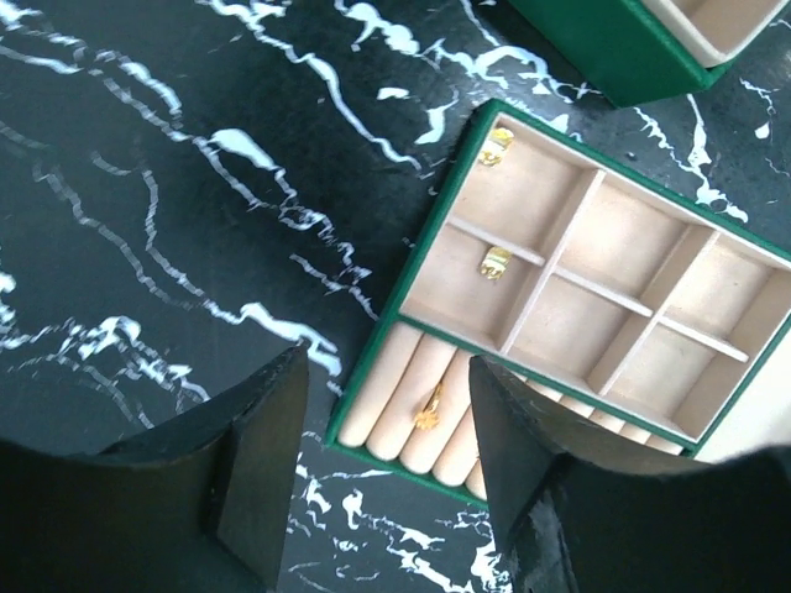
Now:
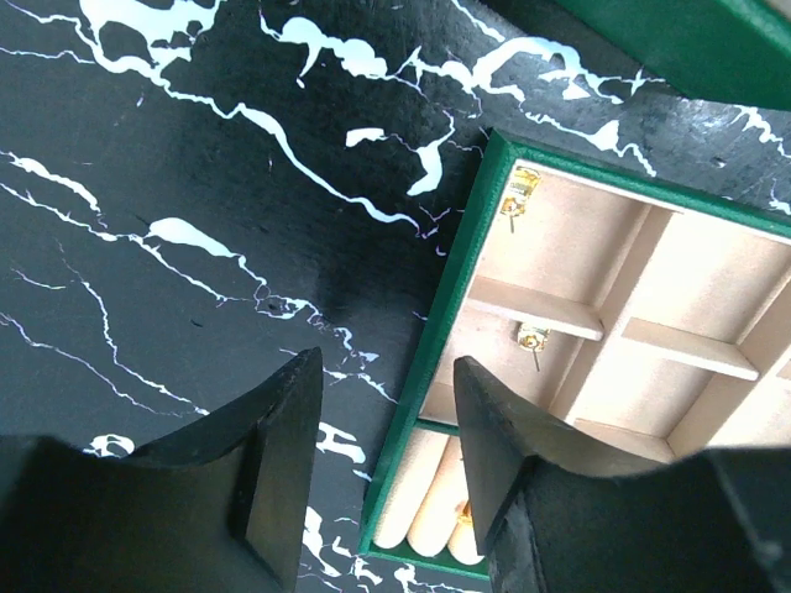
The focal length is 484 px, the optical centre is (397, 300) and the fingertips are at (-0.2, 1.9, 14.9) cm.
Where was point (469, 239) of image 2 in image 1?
[453, 180]
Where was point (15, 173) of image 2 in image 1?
[119, 74]
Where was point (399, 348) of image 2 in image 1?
[387, 268]
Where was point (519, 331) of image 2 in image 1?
[483, 263]
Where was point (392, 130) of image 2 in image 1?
[414, 93]
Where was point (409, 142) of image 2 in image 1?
[424, 104]
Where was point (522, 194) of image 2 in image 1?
[498, 148]
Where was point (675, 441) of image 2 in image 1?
[593, 379]
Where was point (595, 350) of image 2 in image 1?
[535, 278]
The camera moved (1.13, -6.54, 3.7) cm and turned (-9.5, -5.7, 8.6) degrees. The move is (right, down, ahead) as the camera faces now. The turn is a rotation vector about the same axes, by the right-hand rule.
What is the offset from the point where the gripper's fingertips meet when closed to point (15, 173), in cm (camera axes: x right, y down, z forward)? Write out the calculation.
Same point in image 1: (119, 74)
Lens distortion: small
Without the rotation = (119, 74) rotated by (9.5, 5.7, -8.6) degrees = (122, 28)
Disparity in y = 28 - 173 = -145 px
Pixels from centre = 28 - 300 = -272 px
Depth = (focal length * move down - pixels from centre * move ahead) / disparity = (484 * (-6.54) - (-272) * 3.7) / (-145) = (-3165.36 - (-1006.4)) / (-145) = -2158.96 / (-145) = 14.9 cm
Right of the camera: about -11.9 cm
Down from the camera: about -4.0 cm
From the fingertips = (right, down, depth) - fingertips = (-11.9, -4.0, 14.9) - (-0.2, 1.9, 14.9) = (-11.7, -5.9, 0.0) cm
Between the fingers? no
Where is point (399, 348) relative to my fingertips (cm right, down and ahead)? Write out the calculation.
Same point in image 1: (387, 268)
Lens distortion: small
Without the rotation = (387, 268) rotated by (9.5, 5.7, -8.6) degrees = (425, 184)
Disparity in y = 184 - 348 = -164 px
Pixels from centre = 184 - 300 = -116 px
Depth = (focal length * move down - pixels from centre * move ahead) / disparity = (484 * (-6.54) - (-116) * 3.7) / (-164) = (-3165.36 - (-429.2)) / (-164) = -2736.16 / (-164) = 16.7 cm
Right of the camera = (x - centre x) * depth / focal length = (399 - 397) * 16.7 / 484 = 0.1 cm
Down from the camera = (y - centre y) * depth / focal length = (348 - 300) * 16.7 / 484 = 1.7 cm
From the fingertips = (right, down, depth) - fingertips = (0.1, 1.7, 16.7) - (-0.2, 1.9, 14.9) = (0.3, -0.2, 1.8) cm
Between the fingers? maybe
